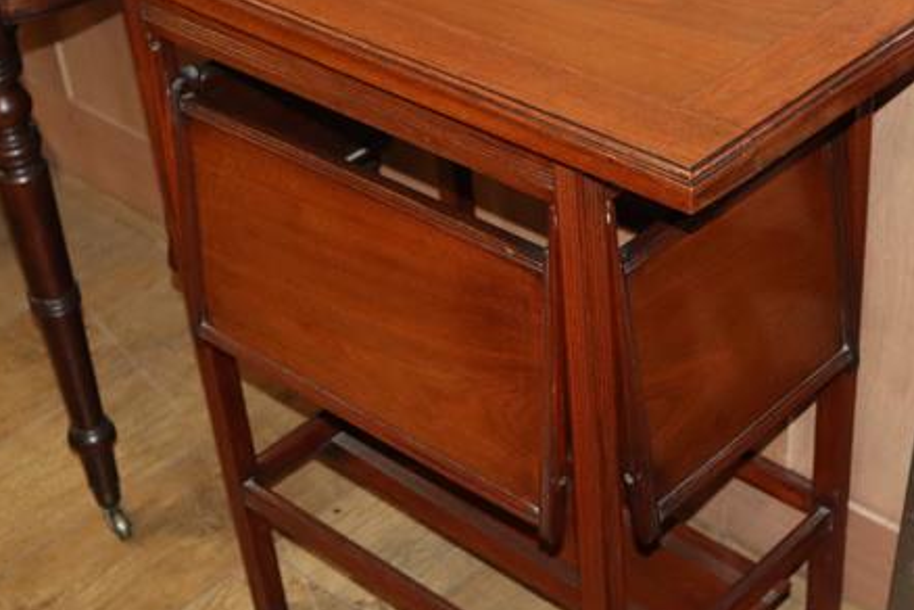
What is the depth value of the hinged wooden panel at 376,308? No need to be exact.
About 203 cm from the camera.

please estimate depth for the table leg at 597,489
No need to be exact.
Maybe 195 cm.

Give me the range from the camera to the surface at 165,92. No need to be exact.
Approximately 210 cm.

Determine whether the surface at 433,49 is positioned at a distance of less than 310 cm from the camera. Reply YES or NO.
YES

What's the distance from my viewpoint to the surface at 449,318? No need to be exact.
The surface at 449,318 sits about 197 cm away.

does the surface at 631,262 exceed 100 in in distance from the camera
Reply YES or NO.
NO

